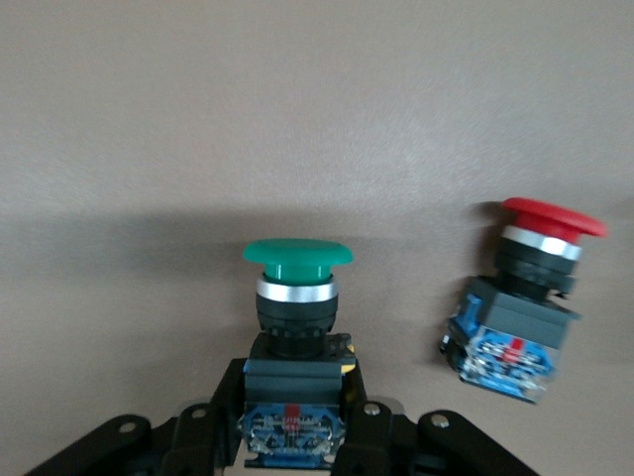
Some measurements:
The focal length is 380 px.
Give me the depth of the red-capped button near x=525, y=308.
5.8 inches.

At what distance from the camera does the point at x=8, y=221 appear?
6.6 inches.

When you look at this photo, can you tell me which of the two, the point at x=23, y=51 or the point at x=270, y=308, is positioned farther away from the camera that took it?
The point at x=23, y=51.

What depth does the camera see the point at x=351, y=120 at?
6.5 inches.

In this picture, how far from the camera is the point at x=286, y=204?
6.6 inches.

